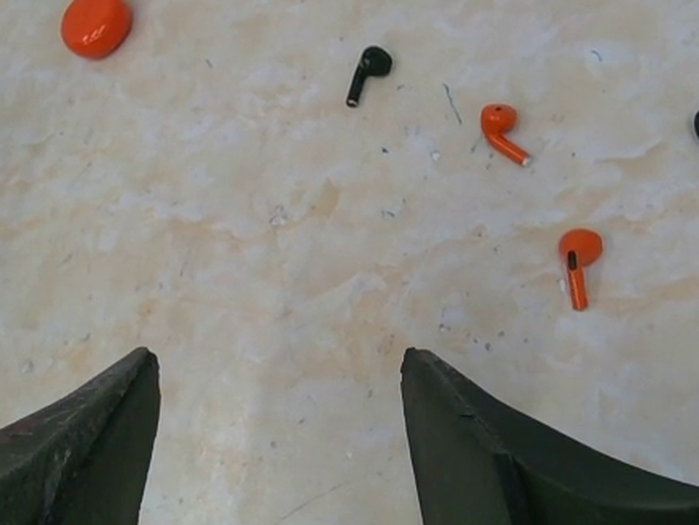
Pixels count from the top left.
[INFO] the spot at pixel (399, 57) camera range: 13 inches
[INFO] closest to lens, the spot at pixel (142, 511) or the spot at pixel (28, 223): The spot at pixel (142, 511)
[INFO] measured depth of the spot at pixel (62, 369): 13 inches
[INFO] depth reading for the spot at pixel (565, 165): 11 inches
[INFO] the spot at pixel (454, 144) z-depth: 12 inches
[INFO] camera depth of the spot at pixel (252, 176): 13 inches
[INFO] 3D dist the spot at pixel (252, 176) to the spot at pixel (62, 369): 6 inches
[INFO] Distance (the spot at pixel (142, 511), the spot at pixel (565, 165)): 10 inches
